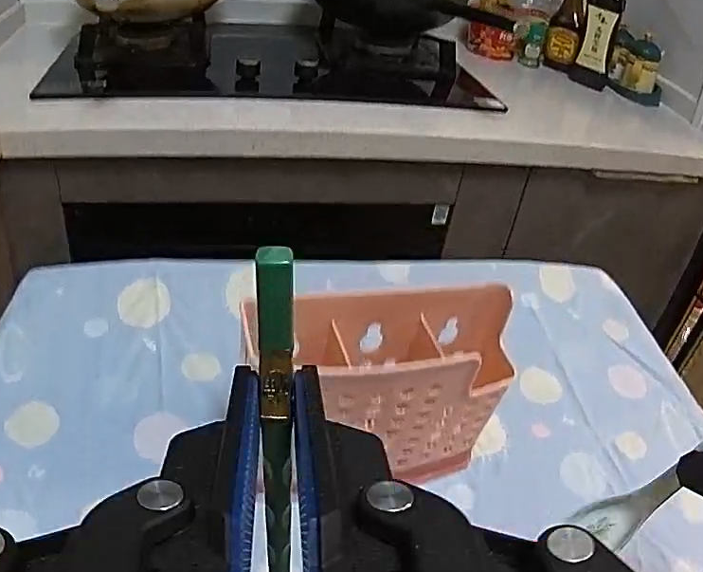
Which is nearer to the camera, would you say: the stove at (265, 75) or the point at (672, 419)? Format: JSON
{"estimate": "point at (672, 419)"}
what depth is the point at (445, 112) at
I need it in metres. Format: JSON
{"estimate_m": 0.882}
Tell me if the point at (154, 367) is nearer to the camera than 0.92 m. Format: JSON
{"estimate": true}
